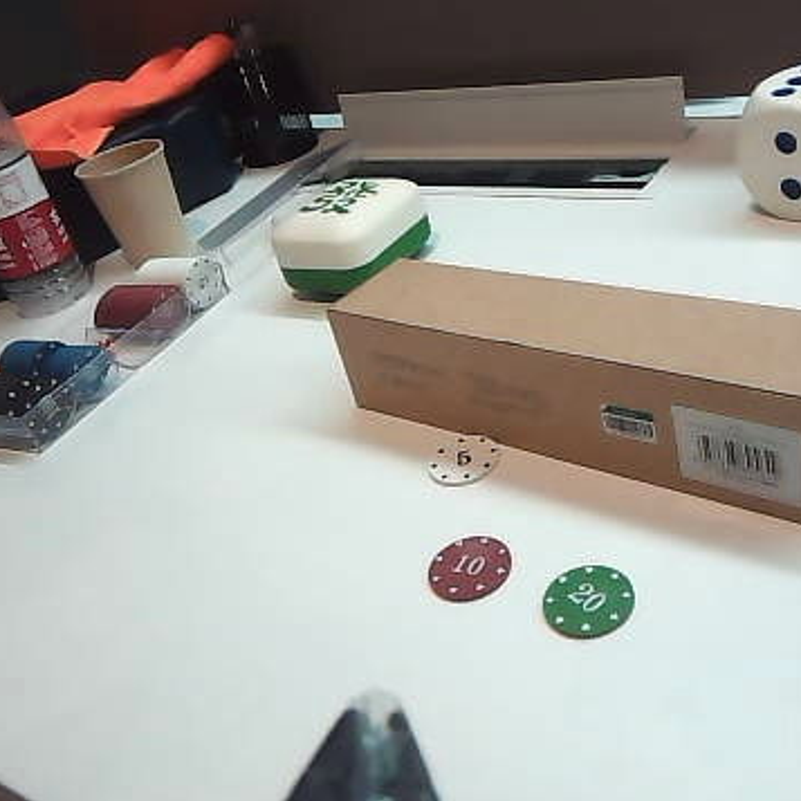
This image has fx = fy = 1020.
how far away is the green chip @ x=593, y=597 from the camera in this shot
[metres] 0.428 m.
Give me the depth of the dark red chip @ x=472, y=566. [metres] 0.463 m.
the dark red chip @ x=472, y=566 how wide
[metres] 0.038 m.
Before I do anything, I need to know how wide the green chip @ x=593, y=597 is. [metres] 0.038 m.
